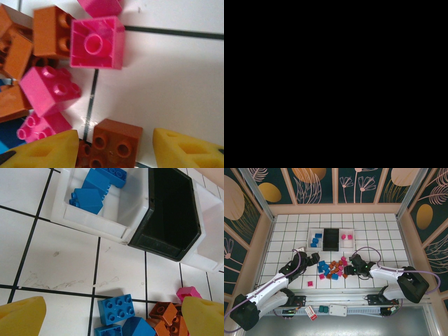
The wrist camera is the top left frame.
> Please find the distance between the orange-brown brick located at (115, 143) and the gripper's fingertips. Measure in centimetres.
The fingertips are 0.6 cm from the orange-brown brick located at (115, 143).
